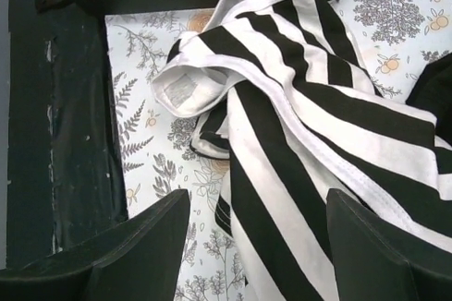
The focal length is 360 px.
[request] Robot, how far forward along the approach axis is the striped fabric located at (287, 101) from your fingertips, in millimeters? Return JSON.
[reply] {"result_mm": 97}
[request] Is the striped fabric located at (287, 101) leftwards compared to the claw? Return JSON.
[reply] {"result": false}
